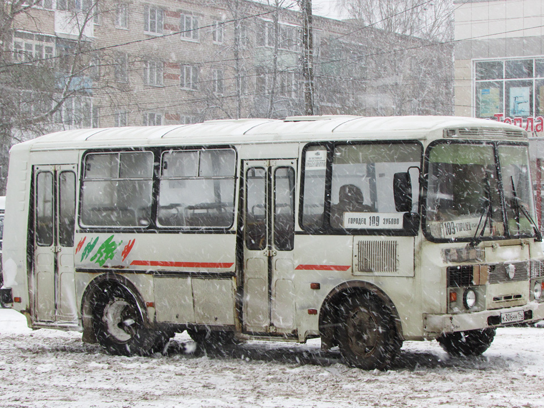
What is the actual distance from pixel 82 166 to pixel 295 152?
3.30 meters

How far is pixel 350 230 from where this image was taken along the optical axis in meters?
9.57

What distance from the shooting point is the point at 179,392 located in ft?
27.5

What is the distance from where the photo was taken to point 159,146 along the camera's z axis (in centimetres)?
1115

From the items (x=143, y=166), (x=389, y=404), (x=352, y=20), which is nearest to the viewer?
(x=389, y=404)

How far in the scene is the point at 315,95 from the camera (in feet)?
113

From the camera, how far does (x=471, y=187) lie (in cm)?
941

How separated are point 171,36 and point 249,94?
13.6 meters

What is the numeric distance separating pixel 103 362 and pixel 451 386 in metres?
4.56

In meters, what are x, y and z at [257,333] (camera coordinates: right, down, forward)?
(-0.17, 1.52, 10.21)

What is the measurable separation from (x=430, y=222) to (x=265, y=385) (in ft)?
7.90

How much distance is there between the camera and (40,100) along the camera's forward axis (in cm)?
3327

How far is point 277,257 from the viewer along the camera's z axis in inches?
396

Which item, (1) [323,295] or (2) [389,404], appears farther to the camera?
(1) [323,295]

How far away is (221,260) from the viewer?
10401 millimetres

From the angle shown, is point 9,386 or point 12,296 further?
point 12,296

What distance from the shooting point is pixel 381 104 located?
159 ft

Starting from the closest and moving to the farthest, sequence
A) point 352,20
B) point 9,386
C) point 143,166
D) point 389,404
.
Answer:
point 389,404 < point 9,386 < point 143,166 < point 352,20

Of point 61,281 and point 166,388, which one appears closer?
point 166,388

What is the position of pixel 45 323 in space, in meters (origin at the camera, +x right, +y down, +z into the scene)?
(-3.09, 1.63, 11.90)

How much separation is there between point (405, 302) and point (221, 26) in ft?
127

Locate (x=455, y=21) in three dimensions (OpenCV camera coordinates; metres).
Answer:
(6.88, -6.85, 32.46)

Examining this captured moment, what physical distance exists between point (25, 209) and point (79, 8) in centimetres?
3628
